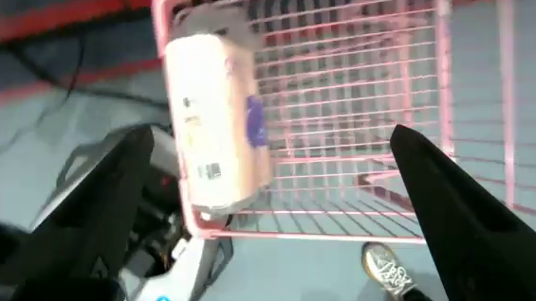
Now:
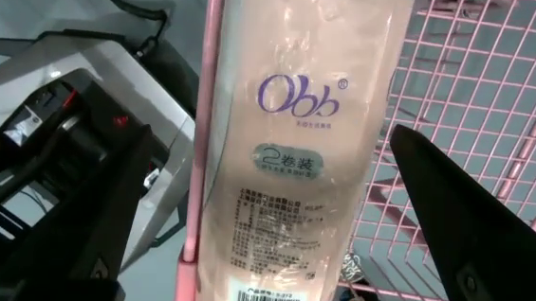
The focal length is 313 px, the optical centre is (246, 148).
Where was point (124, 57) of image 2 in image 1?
[160, 134]
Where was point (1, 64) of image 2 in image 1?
[83, 162]
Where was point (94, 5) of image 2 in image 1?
[137, 111]
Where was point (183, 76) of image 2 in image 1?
hidden
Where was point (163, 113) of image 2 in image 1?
hidden
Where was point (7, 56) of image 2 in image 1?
[86, 156]
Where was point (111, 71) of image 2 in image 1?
[153, 146]
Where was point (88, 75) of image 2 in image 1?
hidden
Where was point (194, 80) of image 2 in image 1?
hidden
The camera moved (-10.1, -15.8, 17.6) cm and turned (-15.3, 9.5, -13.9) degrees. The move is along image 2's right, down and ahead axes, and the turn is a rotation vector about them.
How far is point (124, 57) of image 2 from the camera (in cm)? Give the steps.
Match in image 1: (160, 134)
Lens distortion: small
Without the rotation = (160, 134) rotated by (15.3, -9.5, 13.9) degrees = (112, 14)
Parallax in y = 14 − 57 = -43 px
Pixels from centre = 14 − 148 = -134 px
Depth = (focal length × move down − pixels from centre × move ahead) ÷ parallax = (313 × (-15.8) − (-134) × 17.6) ÷ (-43) = (-4945.4 − (-2358.4)) ÷ (-43) = -2587 ÷ (-43) = 60.2 cm
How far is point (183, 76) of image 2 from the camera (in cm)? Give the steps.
Match in image 1: hidden, so can't triangulate
Depth by eye ≈ 81.9 cm
